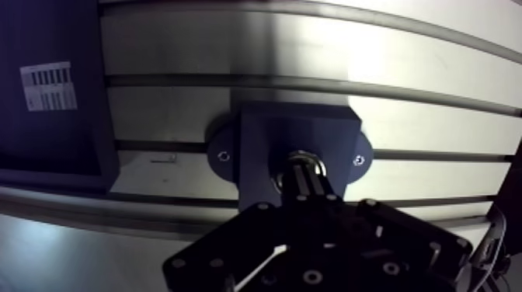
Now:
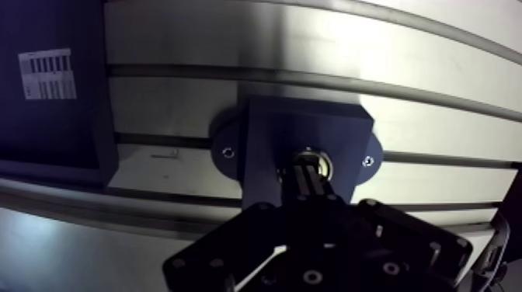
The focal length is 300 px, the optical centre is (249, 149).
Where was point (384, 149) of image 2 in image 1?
[374, 148]
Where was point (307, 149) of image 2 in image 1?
[299, 151]
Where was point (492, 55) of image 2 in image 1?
[479, 52]
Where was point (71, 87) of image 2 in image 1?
[72, 98]
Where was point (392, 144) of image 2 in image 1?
[382, 143]
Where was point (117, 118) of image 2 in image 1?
[117, 126]
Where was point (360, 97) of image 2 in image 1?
[348, 98]
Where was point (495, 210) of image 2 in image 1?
[491, 203]
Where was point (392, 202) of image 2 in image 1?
[385, 198]
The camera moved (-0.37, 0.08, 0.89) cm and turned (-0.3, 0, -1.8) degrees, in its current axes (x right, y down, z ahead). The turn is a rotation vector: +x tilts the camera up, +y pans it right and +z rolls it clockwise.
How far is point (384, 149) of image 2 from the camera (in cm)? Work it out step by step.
Match in image 1: (374, 148)
Lens distortion: too large to triangulate
Depth ≈ 20.3 cm
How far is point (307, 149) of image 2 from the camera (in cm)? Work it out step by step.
Match in image 1: (299, 151)
Lens distortion: small
Without the rotation = (299, 151) rotated by (0.3, 0, 1.8) degrees = (299, 151)
Parallax in x = 299 - 307 = -8 px, too small to triangulate
Depth ≈ 17.4 cm
